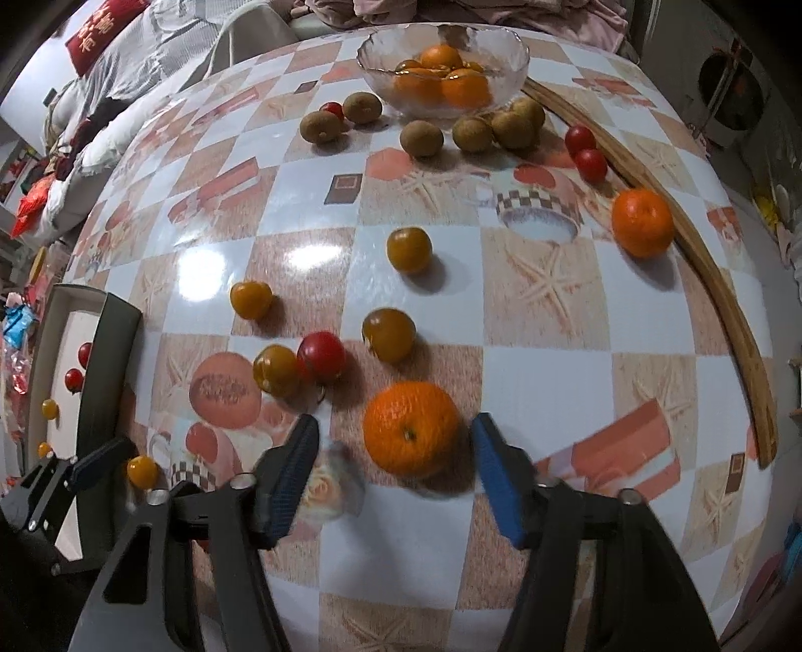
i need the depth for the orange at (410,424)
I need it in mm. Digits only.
100
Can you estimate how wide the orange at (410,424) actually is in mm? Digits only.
34
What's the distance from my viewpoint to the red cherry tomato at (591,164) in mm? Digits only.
134
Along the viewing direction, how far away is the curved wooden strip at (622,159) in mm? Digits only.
135
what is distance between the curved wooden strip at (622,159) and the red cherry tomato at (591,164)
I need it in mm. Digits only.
37
